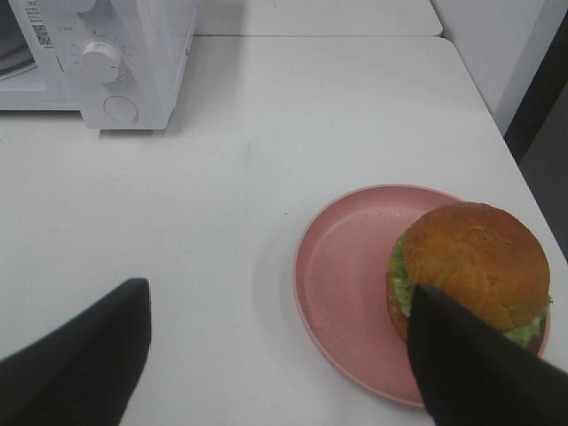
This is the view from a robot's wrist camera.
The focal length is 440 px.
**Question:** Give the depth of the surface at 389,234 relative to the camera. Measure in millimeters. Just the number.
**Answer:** 426

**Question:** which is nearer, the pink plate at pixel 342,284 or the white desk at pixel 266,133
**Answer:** pink plate

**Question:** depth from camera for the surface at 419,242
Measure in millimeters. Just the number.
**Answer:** 329

